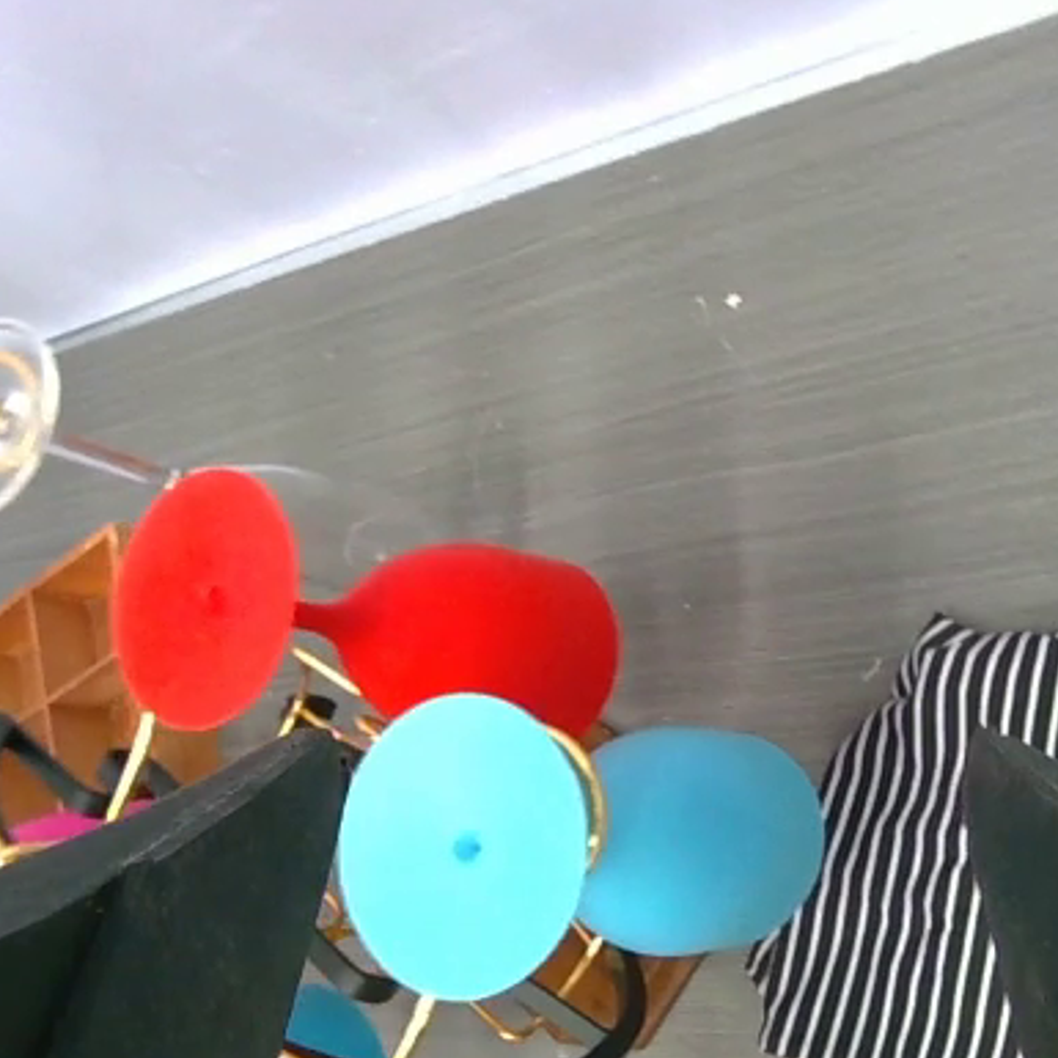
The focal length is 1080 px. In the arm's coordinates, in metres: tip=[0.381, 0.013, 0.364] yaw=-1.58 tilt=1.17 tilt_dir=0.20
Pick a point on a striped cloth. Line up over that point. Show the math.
Striped cloth: at (878, 982)
Spot straight below the gripper: (1023, 846)
Error right in the picture ≈ -0.060 m
Error up in the picture ≈ -0.056 m
Picture right, in the arm's axes = (cos(yaw), sin(yaw)) = (cos(-1.58), sin(-1.58)) = (-0.009, -1.000)
Picture up, in the arm's axes = (-sin(yaw), cos(yaw)) = (1.000, -0.009)
Move = error right × picture right + error up × picture up = -0.060 × (-0.009, -1.000) + (-0.056) × (1.000, -0.009) = (-0.055, 0.061) m
Goal = tip + move = (0.381, 0.013) + (-0.055, 0.061) = (0.326, 0.074) m
Distance to move = √((-0.055)² + 0.061²) = 0.082 m
Lined up already (within 0.02 m)? 0.082 ≥ 0.02, so no
